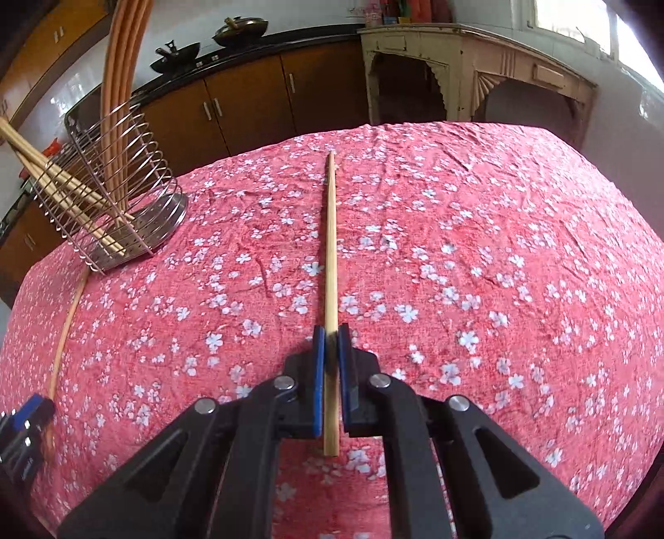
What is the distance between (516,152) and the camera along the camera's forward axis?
9.65 inches

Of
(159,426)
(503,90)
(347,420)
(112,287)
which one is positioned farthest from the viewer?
(503,90)

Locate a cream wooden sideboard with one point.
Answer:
[477, 71]

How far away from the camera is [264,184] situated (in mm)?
230

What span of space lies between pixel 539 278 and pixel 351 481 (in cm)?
16.7

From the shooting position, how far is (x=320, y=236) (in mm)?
177

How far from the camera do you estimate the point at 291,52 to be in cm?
84.7

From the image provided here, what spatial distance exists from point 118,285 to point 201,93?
1180 mm

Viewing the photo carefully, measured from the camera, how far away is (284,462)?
92 mm

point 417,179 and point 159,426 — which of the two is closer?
point 159,426

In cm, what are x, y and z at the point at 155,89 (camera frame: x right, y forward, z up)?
(-106.0, 95.8, 109.3)

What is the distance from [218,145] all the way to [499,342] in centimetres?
139.7

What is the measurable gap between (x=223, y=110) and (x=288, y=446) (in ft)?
4.381

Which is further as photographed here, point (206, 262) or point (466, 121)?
point (466, 121)

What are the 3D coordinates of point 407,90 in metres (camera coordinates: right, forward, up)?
(0.386, 1.007, 0.908)

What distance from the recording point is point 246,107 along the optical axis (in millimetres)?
1010

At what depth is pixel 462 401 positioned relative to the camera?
65mm

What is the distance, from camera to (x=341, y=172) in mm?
228
